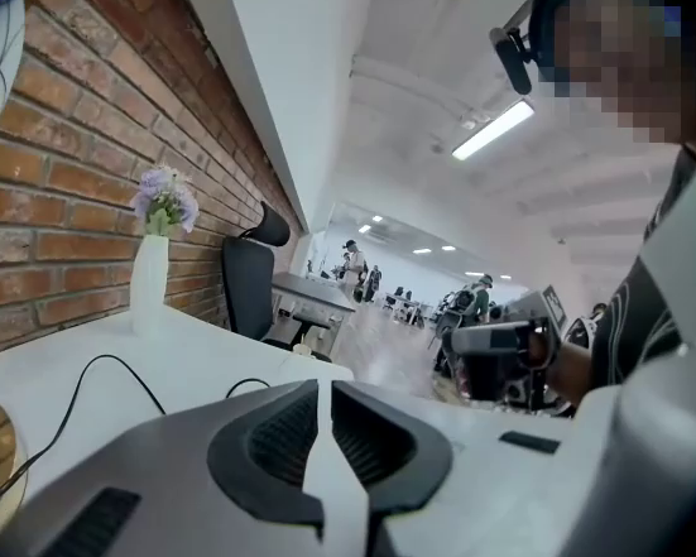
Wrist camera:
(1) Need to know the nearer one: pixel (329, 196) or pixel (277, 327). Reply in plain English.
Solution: Of pixel (329, 196) and pixel (277, 327), the lower depth value goes to pixel (277, 327).
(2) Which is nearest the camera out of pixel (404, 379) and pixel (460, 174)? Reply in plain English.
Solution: Weighing pixel (404, 379) against pixel (460, 174) for camera distance, the nearer is pixel (404, 379).
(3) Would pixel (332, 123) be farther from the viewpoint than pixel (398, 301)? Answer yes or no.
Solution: no
